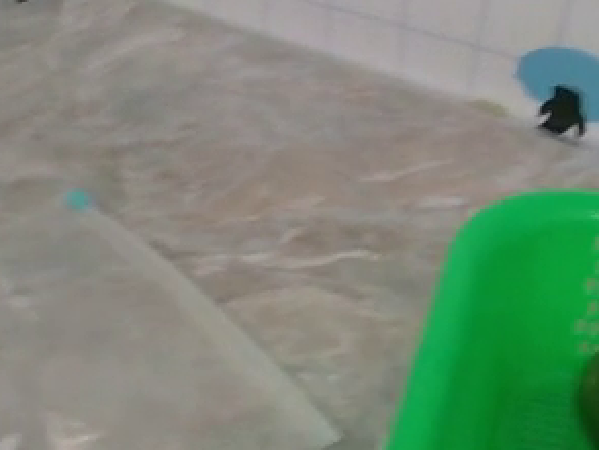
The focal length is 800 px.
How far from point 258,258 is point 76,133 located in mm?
205

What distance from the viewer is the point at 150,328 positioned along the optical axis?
45.7 centimetres

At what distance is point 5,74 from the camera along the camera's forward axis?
2.264 feet

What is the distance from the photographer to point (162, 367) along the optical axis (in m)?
0.44

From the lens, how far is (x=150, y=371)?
0.43m

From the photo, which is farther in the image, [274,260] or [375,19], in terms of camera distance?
[375,19]

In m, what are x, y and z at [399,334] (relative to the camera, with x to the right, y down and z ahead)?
(0.057, 0.060, 0.453)

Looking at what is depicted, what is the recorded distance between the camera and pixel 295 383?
0.43 meters

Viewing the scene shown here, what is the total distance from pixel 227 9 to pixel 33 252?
390 mm

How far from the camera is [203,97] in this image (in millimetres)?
660

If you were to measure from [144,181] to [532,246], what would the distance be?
291mm

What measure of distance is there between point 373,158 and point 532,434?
0.26m

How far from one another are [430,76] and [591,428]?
16.01 inches

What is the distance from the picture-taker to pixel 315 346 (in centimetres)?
44.7

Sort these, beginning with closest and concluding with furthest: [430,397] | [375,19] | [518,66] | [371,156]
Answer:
[430,397]
[371,156]
[518,66]
[375,19]

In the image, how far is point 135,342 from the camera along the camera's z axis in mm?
449

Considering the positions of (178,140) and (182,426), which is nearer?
(182,426)

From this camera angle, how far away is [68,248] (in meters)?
0.51

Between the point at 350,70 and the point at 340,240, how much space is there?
0.23 meters

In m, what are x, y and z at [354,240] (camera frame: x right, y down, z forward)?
(0.036, 0.009, 0.516)

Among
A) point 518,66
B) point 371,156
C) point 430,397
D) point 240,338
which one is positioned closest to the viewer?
point 430,397

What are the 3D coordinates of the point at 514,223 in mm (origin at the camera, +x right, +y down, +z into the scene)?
(103, -1, 379)

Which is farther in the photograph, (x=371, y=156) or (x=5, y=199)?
(x=371, y=156)
